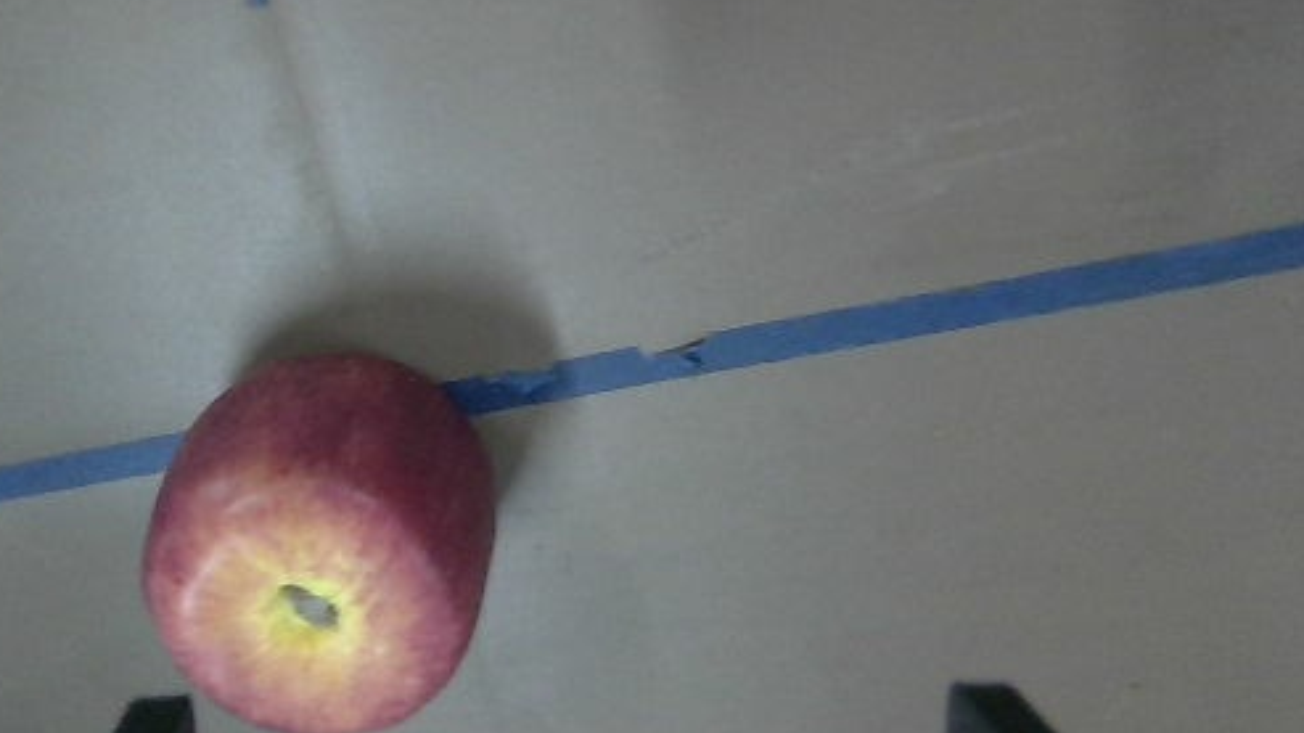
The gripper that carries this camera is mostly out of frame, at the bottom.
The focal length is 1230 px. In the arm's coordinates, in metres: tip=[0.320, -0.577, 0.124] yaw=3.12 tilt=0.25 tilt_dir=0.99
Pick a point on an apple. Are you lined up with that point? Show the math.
Apple: pixel (318, 541)
Where the gripper would land: (600, 351)
Error right in the image ≈ -0.051 m
Error up in the image ≈ -0.017 m
Image right, in the arm's axes = (cos(yaw), sin(yaw)) = (cos(3.12), sin(3.12)) = (-1.000, 0.022)
Image up, in the arm's axes = (-sin(yaw), cos(yaw)) = (-0.022, -1.000)
Move = error right * image right + error up * image up = -0.051 * (-1.000, 0.022) + (-0.017) * (-0.022, -1.000) = (0.051, 0.016) m
Target = tip + move = (0.320, -0.577) + (0.051, 0.016) = (0.371, -0.561) m
Distance to move = sqrt(0.051^2 + 0.016^2) = 0.053 m
Lined up (within 0.02 m)? 0.053 >= 0.02, so no
